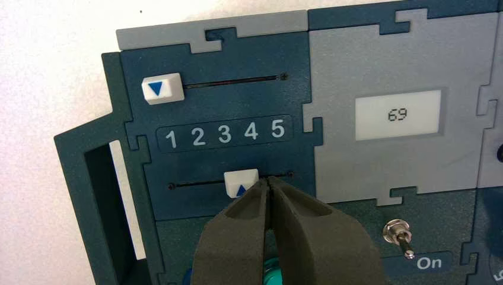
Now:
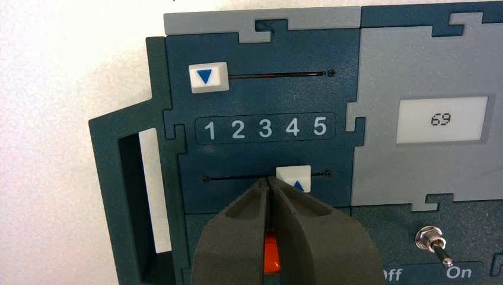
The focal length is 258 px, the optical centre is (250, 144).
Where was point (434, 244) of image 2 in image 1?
[399, 237]
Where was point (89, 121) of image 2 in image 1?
[55, 137]
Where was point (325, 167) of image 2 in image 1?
[287, 168]
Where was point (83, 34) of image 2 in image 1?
[56, 50]
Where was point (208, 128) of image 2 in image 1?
[169, 137]
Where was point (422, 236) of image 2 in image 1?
[389, 230]
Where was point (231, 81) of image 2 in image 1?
[186, 90]
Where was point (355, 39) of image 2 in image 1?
[304, 42]
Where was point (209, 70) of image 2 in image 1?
[160, 83]
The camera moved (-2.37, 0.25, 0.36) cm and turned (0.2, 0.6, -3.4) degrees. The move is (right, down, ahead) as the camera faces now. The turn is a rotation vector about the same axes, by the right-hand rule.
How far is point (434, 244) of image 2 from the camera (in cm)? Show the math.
In image 1: (399, 237)
Lens distortion: small
Corrected for the turn = (399, 237) rotated by (-0.2, -0.6, 3.4) degrees = (390, 246)
Parallax in x = 390 - 434 = -44 px
Pixels from centre = 390 - 250 = 140 px
Depth = (focal length · move right - pixels from centre · move ahead) / parallax = (258 · (-2.37) - 140 · 0.36) / (-44) = (-611.46 - 50.4) / (-44) = -661.86 / (-44) = 15.0 cm
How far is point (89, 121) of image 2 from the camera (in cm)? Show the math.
In image 1: (55, 137)
Lens distortion: small
Corrected for the turn = (55, 137) rotated by (-0.2, -0.6, 3.4) degrees = (51, 126)
Parallax in x = 51 - 89 = -38 px
Pixels from centre = 51 - 250 = -199 px
Depth = (focal length · move right - pixels from centre · move ahead) / parallax = (258 · (-2.37) - (-199) · 0.36) / (-38) = (-611.46 - (-71.64)) / (-38) = -539.82 / (-38) = 14.2 cm
